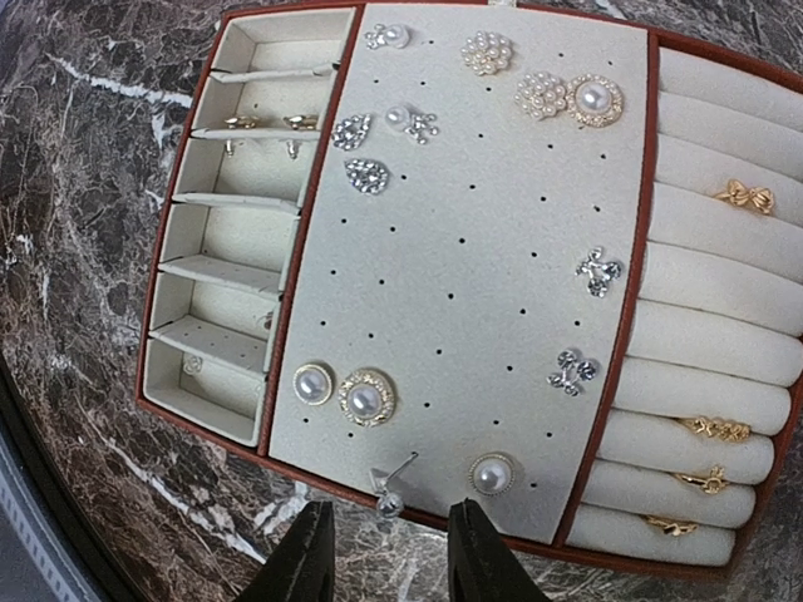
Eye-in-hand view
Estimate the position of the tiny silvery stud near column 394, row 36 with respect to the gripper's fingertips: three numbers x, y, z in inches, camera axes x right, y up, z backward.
(0.0, 5.2, -0.7)

